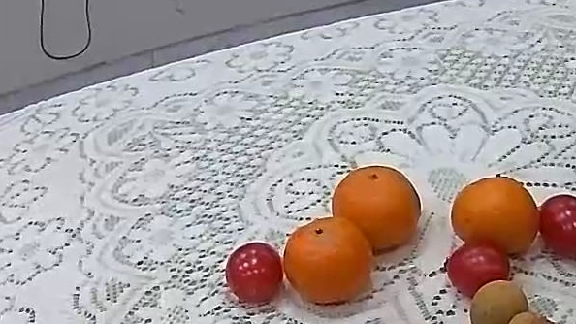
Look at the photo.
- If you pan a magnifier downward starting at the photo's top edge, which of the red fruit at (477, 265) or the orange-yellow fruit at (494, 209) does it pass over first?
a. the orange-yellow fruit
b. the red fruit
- a
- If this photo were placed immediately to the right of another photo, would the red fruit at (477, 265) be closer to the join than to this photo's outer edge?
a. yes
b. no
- b
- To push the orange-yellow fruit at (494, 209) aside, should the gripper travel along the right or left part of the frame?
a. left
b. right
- b
